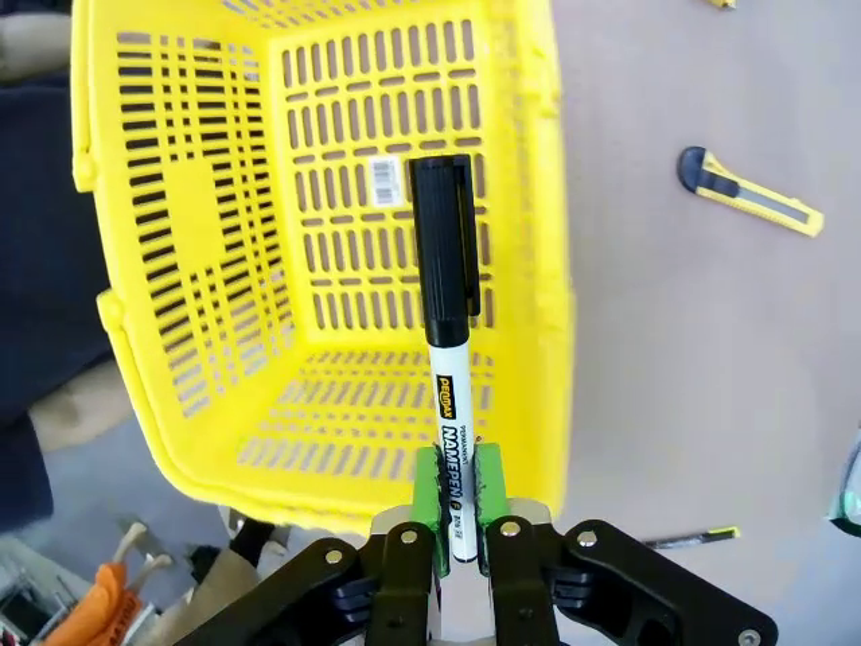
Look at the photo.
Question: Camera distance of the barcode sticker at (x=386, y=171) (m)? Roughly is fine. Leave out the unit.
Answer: 0.37

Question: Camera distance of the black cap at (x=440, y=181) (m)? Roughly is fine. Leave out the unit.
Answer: 0.11

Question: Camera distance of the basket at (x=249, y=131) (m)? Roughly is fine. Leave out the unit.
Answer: 0.35

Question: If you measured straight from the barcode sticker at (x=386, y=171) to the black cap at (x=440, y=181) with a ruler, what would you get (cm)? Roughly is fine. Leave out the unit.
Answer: 28

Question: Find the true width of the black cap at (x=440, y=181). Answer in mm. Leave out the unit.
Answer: 14

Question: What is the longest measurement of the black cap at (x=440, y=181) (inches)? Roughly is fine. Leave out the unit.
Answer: 2

